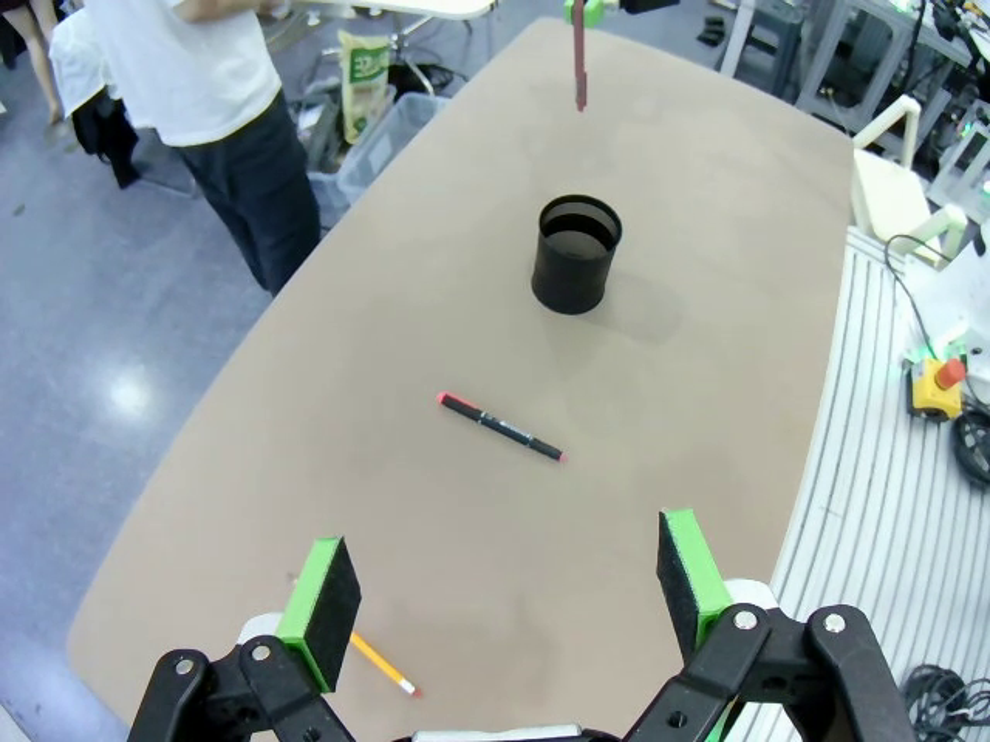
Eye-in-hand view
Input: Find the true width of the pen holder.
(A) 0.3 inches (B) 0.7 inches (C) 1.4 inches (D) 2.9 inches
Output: D
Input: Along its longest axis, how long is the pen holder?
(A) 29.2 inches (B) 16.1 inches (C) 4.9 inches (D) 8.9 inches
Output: C
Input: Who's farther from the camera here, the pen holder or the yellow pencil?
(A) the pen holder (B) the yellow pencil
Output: A
